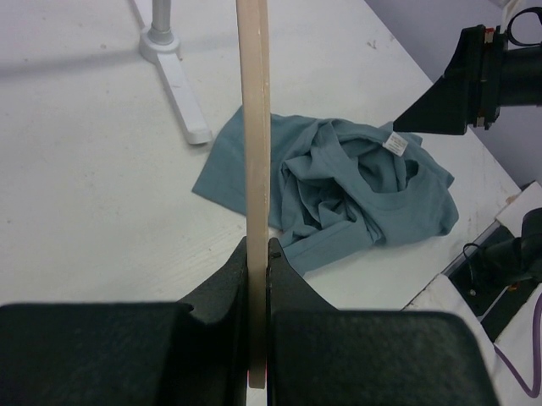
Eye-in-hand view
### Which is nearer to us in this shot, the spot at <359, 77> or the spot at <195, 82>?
spot at <195, 82>

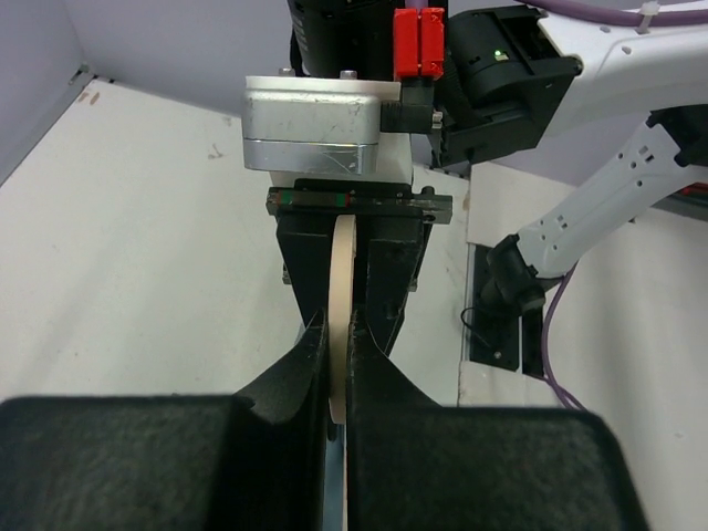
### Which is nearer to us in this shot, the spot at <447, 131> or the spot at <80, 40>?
spot at <447, 131>

